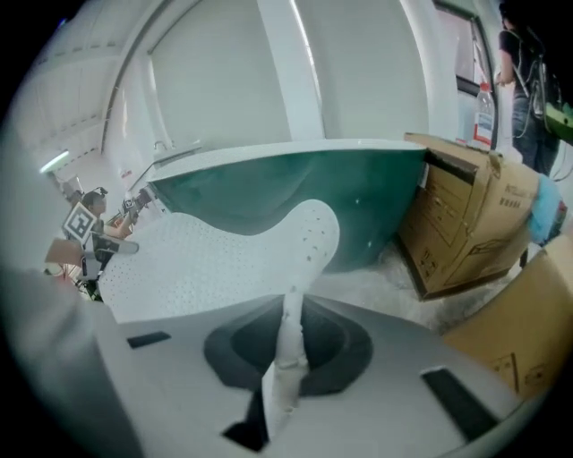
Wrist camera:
Give the depth of the surface at (243, 140) relative to the camera.
roughly 1.029 m
Give the depth of the surface at (306, 117) relative to the camera.
roughly 0.707 m
Give the depth of the surface at (234, 110) relative to the camera.
roughly 0.873 m
Give the depth of the surface at (201, 186) relative to the camera.
roughly 0.352 m
Give the depth of the surface at (392, 219) relative to the camera.
roughly 0.362 m
Give the depth of the surface at (246, 142) relative to the camera.
roughly 1.032 m
